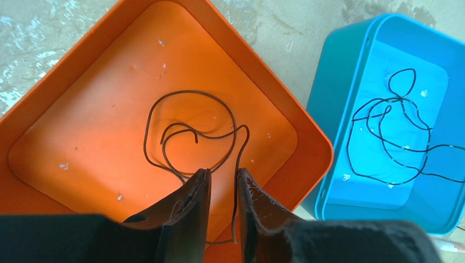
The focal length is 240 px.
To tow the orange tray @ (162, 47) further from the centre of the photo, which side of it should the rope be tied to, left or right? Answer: left
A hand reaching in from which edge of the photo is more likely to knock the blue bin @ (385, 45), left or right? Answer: right
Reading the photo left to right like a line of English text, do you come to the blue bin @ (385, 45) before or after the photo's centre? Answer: after
